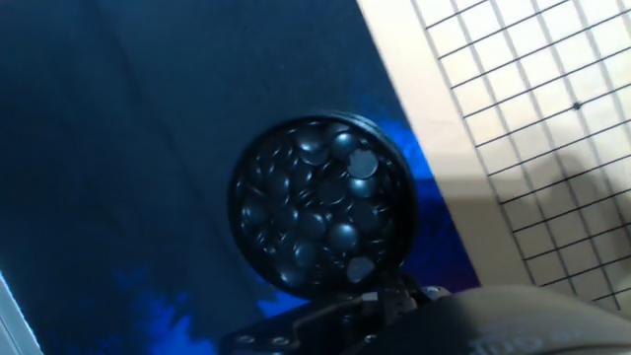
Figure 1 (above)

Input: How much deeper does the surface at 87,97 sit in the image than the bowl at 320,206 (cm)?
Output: about 5.8 centimeters
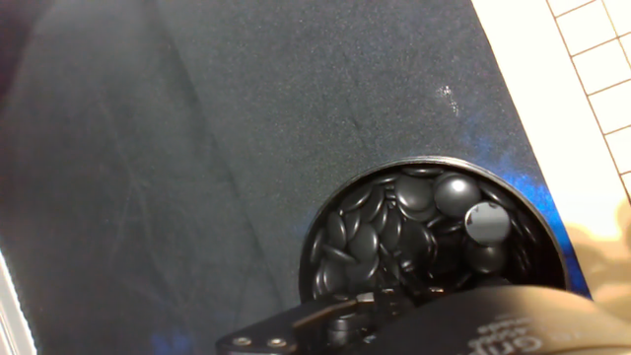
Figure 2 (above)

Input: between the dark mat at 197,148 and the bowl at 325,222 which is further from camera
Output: the dark mat
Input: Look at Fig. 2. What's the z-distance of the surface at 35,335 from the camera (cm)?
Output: about 35.4 centimeters
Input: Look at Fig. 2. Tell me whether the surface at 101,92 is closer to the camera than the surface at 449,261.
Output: no
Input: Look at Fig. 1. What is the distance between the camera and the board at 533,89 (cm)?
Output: about 30.7 centimeters
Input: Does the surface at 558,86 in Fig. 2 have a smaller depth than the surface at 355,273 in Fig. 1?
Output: yes
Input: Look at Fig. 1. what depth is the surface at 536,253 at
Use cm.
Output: about 32.5 centimeters
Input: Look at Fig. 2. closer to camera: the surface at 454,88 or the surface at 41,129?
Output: the surface at 454,88
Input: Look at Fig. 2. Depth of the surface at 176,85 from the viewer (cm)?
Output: about 30.5 centimeters
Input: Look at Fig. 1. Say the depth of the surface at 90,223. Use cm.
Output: about 38.2 centimeters
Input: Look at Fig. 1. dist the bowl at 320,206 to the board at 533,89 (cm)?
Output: about 16.7 centimeters
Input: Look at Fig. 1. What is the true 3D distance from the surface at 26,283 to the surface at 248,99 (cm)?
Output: about 26.9 centimeters
